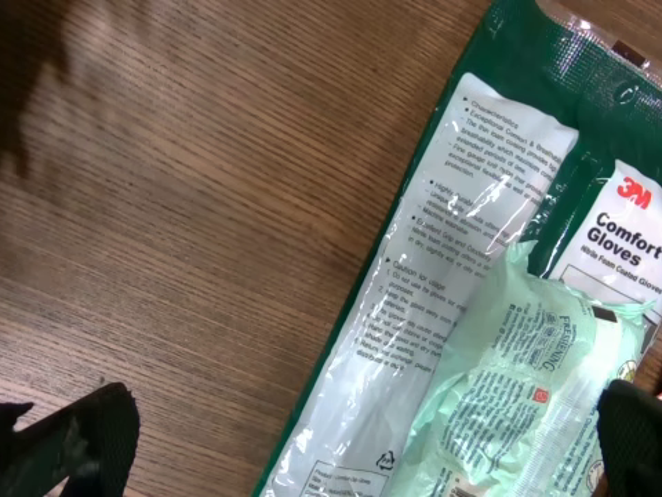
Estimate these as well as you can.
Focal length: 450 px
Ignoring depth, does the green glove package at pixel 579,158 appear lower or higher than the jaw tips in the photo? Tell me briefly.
The green glove package at pixel 579,158 is higher in the photo.
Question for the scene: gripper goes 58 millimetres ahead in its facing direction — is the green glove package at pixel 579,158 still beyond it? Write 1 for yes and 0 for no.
1
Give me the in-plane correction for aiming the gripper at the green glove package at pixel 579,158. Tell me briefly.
Approximately 85 millimetres right and 26 millimetres up.
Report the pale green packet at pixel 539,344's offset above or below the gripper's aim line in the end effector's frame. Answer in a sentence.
For the arm to point straight at the pale green packet at pixel 539,344, its up/down shift in the end effector's frame is 23 millimetres down.
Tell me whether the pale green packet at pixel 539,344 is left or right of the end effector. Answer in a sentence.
It's right for the pale green packet at pixel 539,344.
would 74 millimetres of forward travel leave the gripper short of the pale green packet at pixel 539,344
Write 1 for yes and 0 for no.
0
